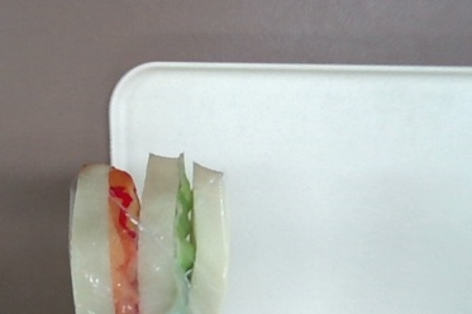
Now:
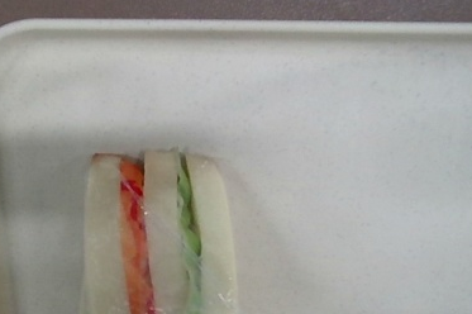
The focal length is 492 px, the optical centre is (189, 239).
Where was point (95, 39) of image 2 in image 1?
[184, 71]
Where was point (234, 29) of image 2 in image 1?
[256, 66]
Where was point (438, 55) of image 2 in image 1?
[361, 80]
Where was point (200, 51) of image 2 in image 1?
[238, 77]
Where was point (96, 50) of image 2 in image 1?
[184, 76]
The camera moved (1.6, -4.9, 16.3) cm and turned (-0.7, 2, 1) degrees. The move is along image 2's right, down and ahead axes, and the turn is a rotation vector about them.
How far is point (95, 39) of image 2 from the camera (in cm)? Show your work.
In image 1: (184, 71)
Lens distortion: small
Without the rotation = (184, 71) rotated by (0.7, -2, -1) degrees = (164, 64)
Shift in x = 164 − 95 = 69 px
Pixels from centre = 164 − 189 = -25 px
Depth = (focal length × move right − pixels from centre × move ahead) / shift = (492 × 1.6 − (-25) × 16.3) / 69 = (787.2 − (-407.5)) / 69 = 1194.7 / 69 = 17.3 cm
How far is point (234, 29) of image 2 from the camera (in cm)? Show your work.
In image 1: (256, 66)
Lens distortion: small
Without the rotation = (256, 66) rotated by (0.7, -2, -1) degrees = (236, 59)
Shift in y = 59 − 29 = 30 px
Pixels from centre = 59 − 239 = -180 px
Depth = (focal length × move down − pixels from centre × move ahead) / shift = (492 × (-4.9) − (-180) × 16.3) / 30 = (-2410.8 − (-2934)) / 30 = 523.2 / 30 = 17.4 cm
